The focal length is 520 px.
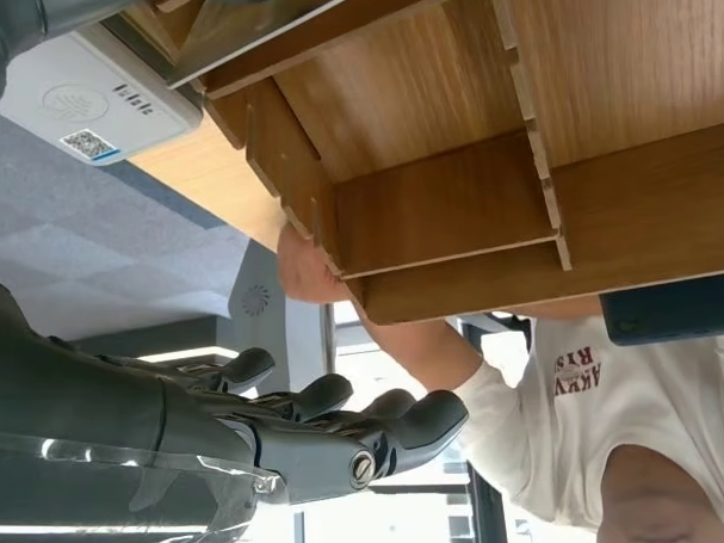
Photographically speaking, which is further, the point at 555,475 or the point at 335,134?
the point at 555,475

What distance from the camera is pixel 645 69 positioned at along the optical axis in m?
0.208

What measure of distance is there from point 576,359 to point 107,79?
0.728 m

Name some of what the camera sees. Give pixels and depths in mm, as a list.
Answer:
- white card reader (98, 96): 249 mm
- tray (445, 197): 237 mm

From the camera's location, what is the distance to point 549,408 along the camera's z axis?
79.6 centimetres

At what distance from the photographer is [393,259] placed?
23.8cm

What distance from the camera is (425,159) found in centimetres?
24.9

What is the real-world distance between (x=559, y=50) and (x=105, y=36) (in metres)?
0.196

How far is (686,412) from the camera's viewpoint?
68.4cm

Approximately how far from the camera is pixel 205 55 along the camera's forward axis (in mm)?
120

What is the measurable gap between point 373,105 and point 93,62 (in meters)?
0.132

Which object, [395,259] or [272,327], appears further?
[272,327]

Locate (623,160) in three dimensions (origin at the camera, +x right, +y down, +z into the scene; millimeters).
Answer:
(116, -49, 236)

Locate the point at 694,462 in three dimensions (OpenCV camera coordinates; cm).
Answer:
(41.8, 24.1, 66.8)

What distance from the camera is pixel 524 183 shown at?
224mm

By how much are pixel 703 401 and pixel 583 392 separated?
0.143m

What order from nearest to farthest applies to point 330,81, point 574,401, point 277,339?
point 330,81 → point 574,401 → point 277,339

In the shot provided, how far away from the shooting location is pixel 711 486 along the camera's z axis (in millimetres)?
651
